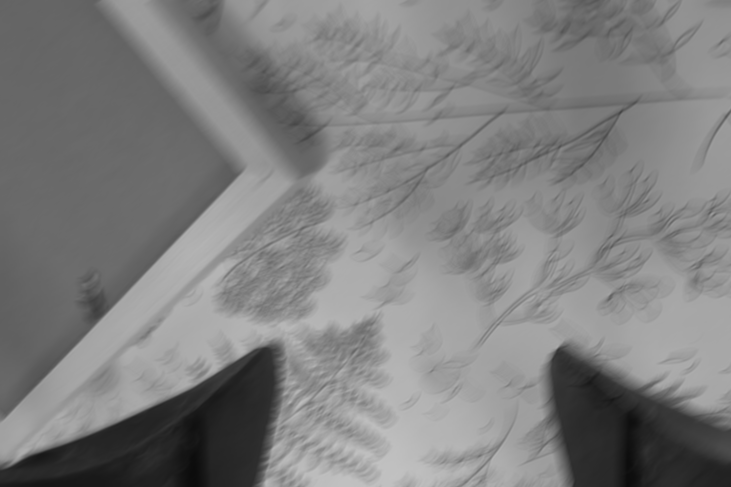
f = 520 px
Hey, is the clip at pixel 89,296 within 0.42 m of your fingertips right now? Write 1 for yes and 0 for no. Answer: 1
